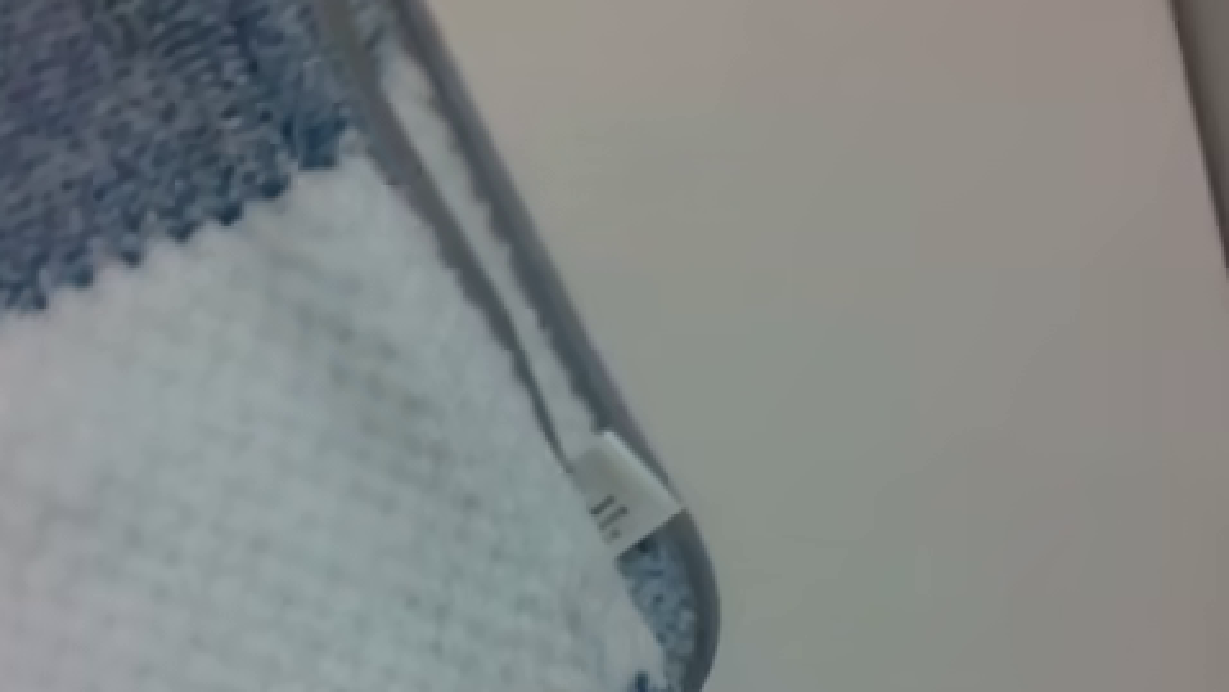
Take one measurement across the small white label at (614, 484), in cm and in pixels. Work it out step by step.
True span ≈ 2.0 cm
Endpoints: (588, 448), (650, 533)
Span in pixels = √((650 - 588)² + (533 - 448)²) = 105 px
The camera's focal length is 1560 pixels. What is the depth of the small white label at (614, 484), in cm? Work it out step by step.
Depth = focal length · true span / span in pixels = 1560 · 2.0 / 105 = 29.7 cm
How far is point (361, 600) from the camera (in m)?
0.25
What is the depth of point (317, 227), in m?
0.24
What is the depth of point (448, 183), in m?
0.28
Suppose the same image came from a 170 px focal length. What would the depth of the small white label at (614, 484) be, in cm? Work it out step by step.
Depth = focal length · true span / span in pixels = 170 · 2.0 / 105 = 3.2 cm
